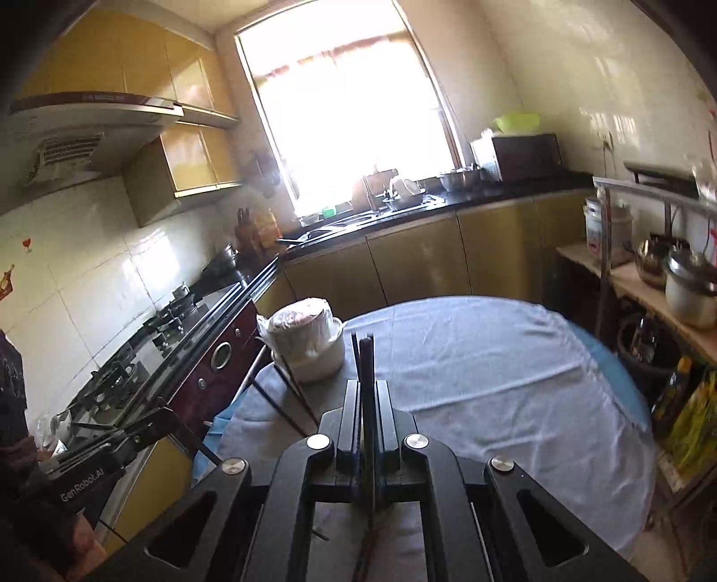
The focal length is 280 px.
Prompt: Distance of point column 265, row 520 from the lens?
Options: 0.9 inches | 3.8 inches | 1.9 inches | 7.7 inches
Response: 1.9 inches

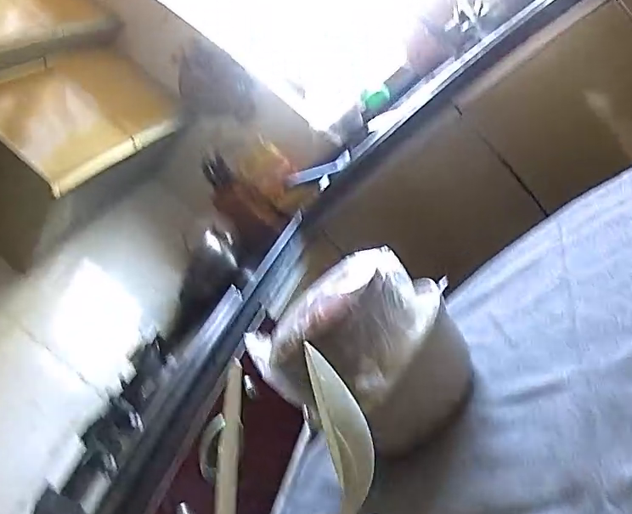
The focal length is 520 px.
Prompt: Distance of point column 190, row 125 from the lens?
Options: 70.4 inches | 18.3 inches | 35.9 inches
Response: 70.4 inches

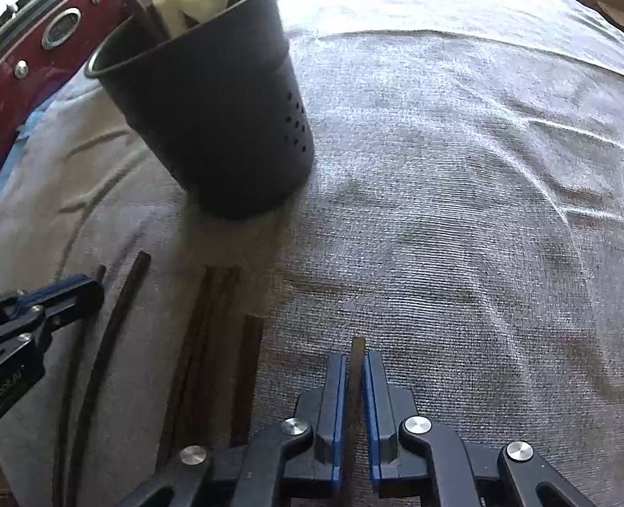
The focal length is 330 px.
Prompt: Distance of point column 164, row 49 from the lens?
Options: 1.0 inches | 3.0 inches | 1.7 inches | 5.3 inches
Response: 3.0 inches

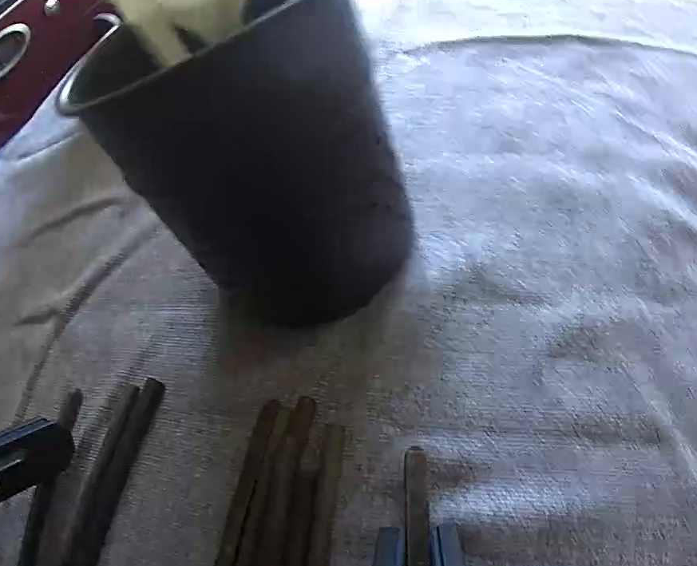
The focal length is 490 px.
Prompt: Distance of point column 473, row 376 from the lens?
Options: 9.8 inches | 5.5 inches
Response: 5.5 inches

